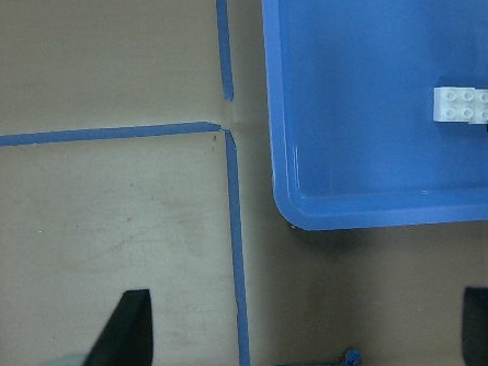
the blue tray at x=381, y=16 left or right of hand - Right
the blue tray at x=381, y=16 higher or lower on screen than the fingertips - Higher
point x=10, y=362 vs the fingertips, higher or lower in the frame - Lower
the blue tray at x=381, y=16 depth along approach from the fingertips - 14 inches
